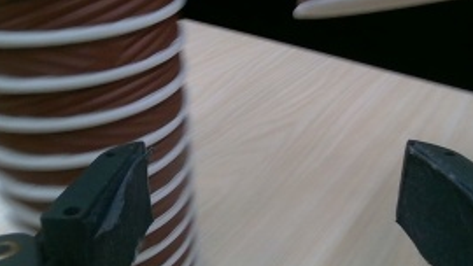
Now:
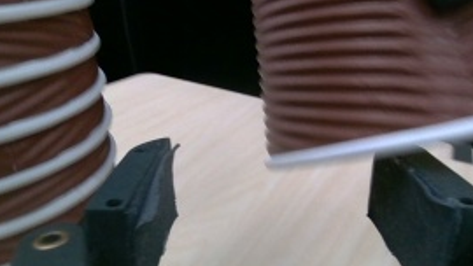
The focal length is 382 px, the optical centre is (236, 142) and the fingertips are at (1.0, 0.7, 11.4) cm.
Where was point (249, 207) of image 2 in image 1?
[283, 143]
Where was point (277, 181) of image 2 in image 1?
[308, 121]
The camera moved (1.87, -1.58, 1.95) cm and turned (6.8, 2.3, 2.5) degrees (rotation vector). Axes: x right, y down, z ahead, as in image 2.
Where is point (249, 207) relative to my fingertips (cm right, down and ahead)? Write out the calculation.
Same point in image 1: (283, 143)
Lens distortion: small
With the camera's turn undone = (283, 143) rotated by (-6.8, -2.3, -2.5) degrees = (269, 187)
Shift in x = 269 - 249 = 20 px
Pixels from centre = 269 - 236 = 33 px
Depth = (focal length * move right - pixels from centre * move ahead) / shift = (382 * 1.87 - 33 * 1.95) / 20 = (714.34 - 64.35) / 20 = 649.99 / 20 = 32.5 cm
Right of the camera = (x - centre x) * depth / focal length = (249 - 236) * 32.5 / 382 = 1.1 cm
Down from the camera = (y - centre y) * depth / focal length = (207 - 142) * 32.5 / 382 = 5.5 cm
Offset = (right, down, depth) - fingertips = (1.1, 5.5, 32.5) - (1.0, 0.7, 11.4) = (0.1, 4.8, 21.1) cm
Between the fingers? no
